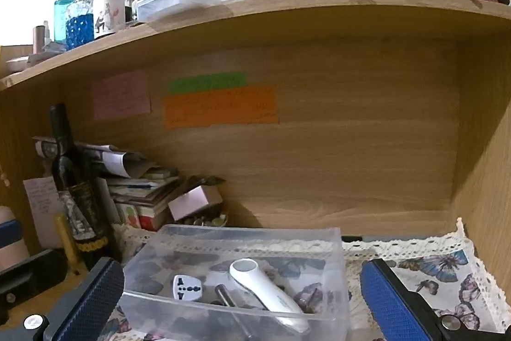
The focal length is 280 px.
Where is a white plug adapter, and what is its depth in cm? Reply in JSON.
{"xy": [187, 287], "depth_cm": 33.7}
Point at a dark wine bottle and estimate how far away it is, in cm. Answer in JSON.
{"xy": [76, 181], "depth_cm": 38.4}
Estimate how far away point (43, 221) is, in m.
0.459
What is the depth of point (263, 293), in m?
0.322
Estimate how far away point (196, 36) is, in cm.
28.9
